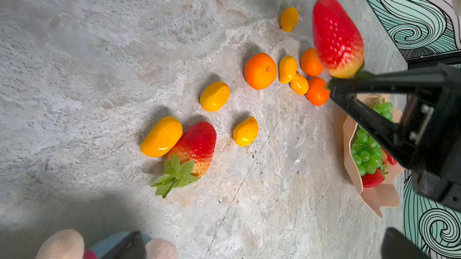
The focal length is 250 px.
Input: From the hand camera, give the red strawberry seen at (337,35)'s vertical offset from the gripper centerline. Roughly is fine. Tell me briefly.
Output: 2in up.
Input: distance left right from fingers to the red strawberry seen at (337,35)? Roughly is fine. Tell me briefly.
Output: 2in right, more or less.
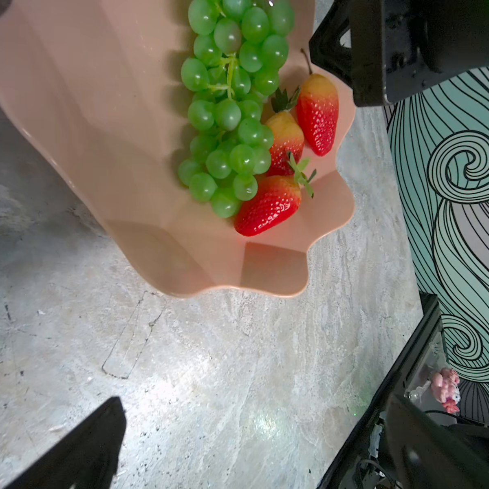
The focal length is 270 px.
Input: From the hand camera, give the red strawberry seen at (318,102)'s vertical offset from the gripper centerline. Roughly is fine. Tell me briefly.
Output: 3in up.
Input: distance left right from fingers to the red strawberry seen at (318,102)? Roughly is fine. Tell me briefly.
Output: 2in right, more or less.
